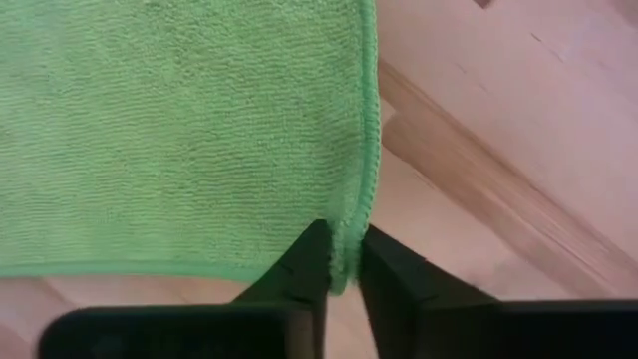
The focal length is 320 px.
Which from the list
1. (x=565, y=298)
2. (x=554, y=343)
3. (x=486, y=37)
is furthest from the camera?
(x=565, y=298)

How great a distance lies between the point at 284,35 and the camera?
119mm

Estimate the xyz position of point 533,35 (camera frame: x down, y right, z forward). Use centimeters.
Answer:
(-5.0, 7.5, 11.2)

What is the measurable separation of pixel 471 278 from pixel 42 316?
0.733 feet

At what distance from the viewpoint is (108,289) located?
0.547 ft

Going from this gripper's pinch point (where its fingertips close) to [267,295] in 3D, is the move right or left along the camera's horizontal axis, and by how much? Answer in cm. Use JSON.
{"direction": "left", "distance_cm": 2.0}

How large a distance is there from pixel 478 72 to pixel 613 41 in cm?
4.4

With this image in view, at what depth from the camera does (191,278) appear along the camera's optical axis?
15.7 cm

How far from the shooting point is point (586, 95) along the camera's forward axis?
0.377 ft

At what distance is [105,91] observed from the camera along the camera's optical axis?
135 millimetres

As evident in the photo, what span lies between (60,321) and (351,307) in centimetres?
13.2

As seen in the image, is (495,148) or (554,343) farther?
(495,148)

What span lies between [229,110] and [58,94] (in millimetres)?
77

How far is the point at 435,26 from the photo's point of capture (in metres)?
0.116

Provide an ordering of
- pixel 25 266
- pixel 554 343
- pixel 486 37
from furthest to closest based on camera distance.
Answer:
pixel 25 266 > pixel 486 37 > pixel 554 343

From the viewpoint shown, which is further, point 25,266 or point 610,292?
point 25,266

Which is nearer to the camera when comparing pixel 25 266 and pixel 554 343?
pixel 554 343

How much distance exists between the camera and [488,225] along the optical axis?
0.434 feet

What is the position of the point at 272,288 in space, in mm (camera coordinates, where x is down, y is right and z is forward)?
(21, -9, 62)

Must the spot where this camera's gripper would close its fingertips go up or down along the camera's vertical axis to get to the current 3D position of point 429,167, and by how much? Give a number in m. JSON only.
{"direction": "up", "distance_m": 0.023}

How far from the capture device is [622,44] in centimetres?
11.0

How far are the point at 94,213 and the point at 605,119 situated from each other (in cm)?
21.3

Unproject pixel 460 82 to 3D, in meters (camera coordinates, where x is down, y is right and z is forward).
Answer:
(-0.036, 0.052, 0.120)

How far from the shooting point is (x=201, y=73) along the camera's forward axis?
0.417ft

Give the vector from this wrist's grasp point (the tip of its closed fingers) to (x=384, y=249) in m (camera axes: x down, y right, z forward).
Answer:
(-0.001, 0.006, -0.027)

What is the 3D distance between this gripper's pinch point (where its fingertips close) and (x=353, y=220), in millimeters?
7

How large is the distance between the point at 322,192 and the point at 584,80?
0.102 metres
